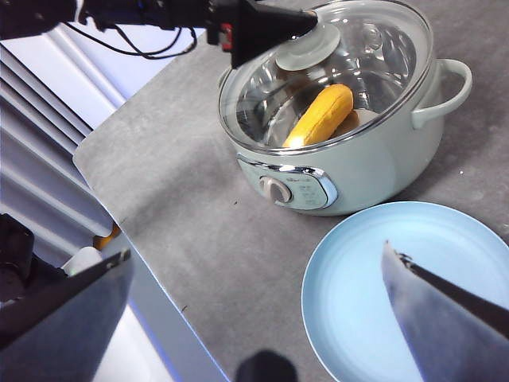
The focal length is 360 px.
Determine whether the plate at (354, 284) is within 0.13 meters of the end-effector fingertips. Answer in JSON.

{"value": false}

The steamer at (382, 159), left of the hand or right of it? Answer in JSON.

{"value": "right"}

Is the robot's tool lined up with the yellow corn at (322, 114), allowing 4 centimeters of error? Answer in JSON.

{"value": false}

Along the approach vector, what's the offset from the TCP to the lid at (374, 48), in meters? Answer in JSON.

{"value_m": 0.362}

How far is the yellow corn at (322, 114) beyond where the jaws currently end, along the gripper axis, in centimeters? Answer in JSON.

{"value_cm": 32.1}

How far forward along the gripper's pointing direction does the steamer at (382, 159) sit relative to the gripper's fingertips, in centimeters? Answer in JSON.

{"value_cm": 22.0}

